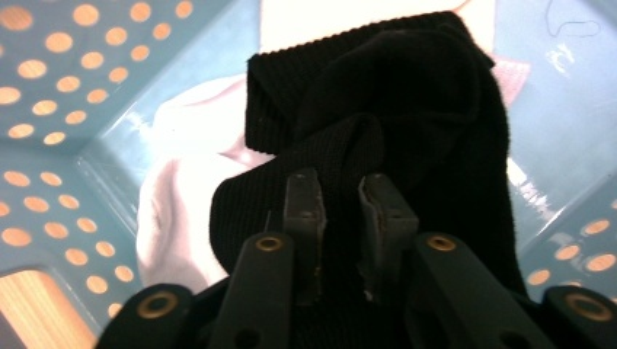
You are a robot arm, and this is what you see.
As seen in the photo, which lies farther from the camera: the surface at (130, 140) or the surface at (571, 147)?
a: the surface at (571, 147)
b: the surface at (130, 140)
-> b
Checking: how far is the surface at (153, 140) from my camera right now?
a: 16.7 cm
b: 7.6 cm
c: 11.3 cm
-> a
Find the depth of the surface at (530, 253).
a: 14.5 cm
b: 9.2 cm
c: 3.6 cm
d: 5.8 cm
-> a
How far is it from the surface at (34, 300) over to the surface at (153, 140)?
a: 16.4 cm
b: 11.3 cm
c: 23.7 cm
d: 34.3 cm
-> b
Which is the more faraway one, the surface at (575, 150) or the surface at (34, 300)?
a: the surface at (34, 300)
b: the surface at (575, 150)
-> a
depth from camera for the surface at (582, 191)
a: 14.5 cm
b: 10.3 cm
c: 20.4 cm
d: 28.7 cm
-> a
